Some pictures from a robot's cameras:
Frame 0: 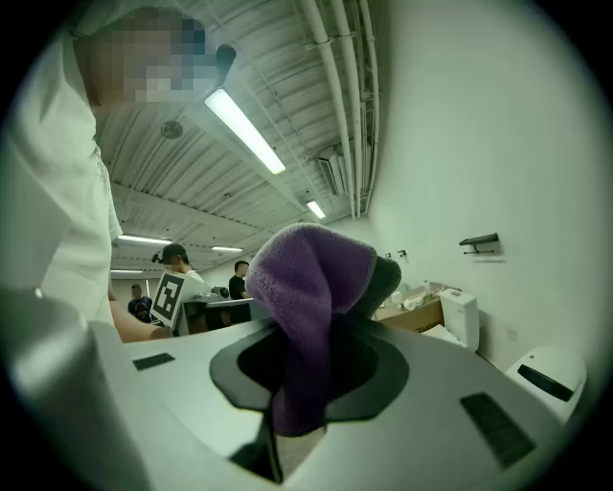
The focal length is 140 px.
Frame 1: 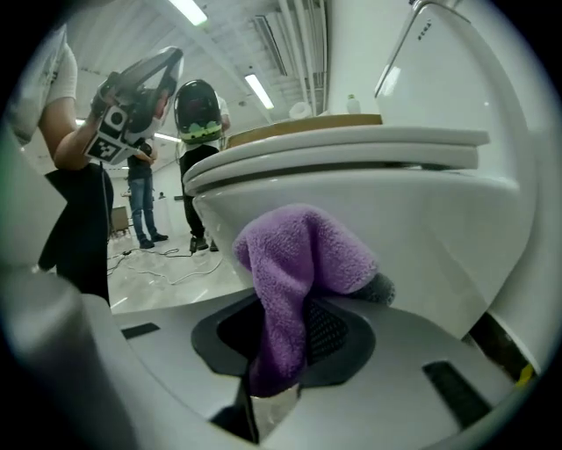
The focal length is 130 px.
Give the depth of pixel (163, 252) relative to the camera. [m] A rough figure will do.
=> 1.0
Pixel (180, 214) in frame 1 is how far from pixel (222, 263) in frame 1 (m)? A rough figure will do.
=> 1.6
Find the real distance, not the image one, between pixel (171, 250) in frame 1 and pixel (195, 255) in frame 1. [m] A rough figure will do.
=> 0.4
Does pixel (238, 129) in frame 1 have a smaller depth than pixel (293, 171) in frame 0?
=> No.
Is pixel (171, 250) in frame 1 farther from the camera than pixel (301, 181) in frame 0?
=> No.
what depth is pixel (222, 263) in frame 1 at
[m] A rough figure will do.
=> 0.8
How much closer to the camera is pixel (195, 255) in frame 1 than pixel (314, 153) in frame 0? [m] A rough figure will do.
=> 1.0
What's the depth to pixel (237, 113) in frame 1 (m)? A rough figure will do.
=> 2.8
